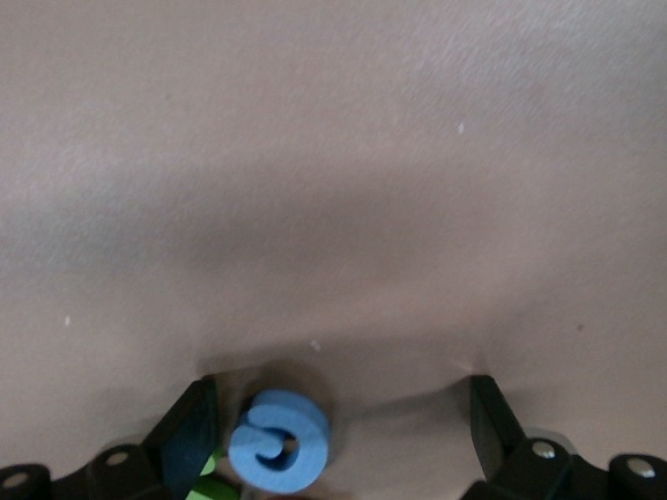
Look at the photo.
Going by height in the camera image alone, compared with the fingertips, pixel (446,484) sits lower.
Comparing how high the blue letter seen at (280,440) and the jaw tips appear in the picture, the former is lower.
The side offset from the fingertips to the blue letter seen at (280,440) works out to 1.9cm to the left.
